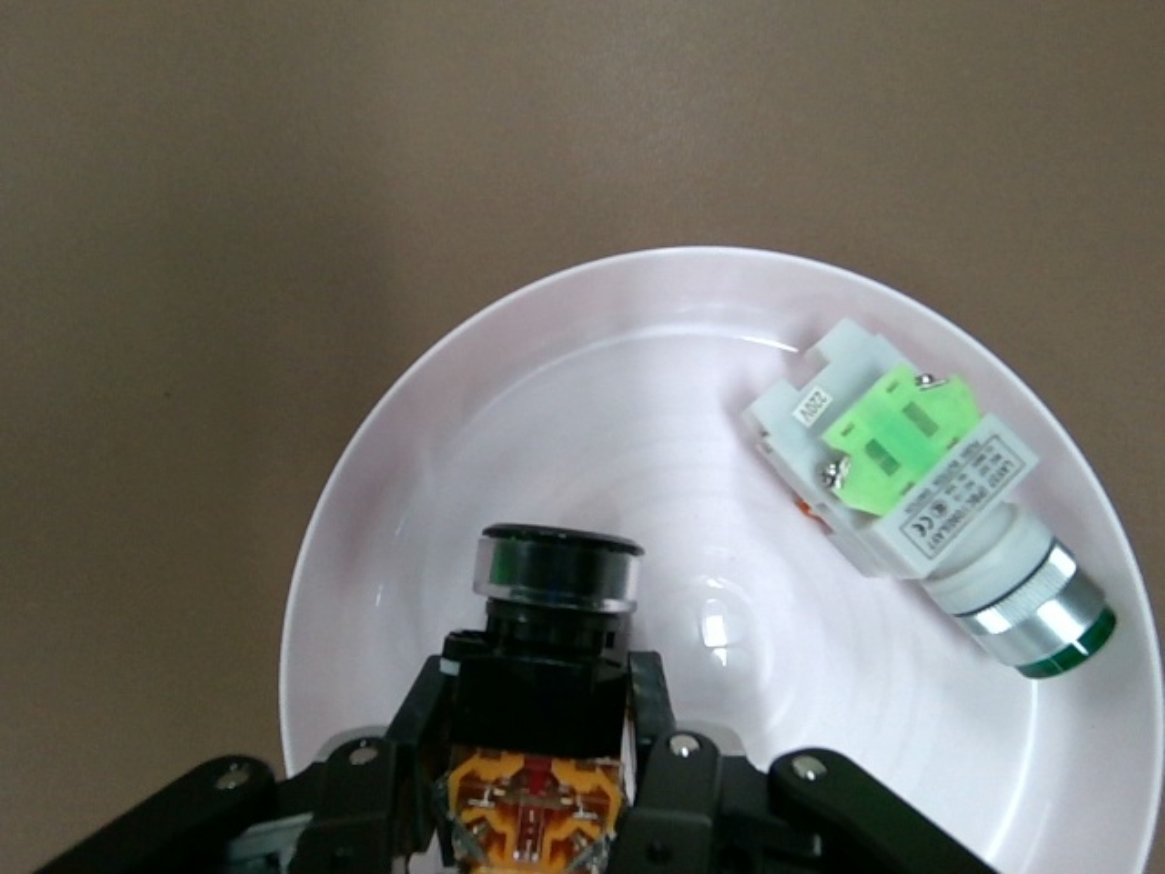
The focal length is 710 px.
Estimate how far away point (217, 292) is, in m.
0.183
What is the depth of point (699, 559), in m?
0.166
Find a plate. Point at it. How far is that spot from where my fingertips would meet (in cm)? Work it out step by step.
Where the fingertips would meet: pixel (540, 696), depth ≈ 16.4 cm
Plate: pixel (585, 401), depth ≈ 17.3 cm
Ahead = object depth - fingertip depth = 17.3 - 16.4 = 0.9 cm
Right of the fingertips ≈ 1.1 cm
Down from the fingertips ≈ -6.9 cm
Total distance = √(ahead² + right² + down²) = √(0.9² + 1.1² + (-6.9)²) = 7.0 cm
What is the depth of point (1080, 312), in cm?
17.8
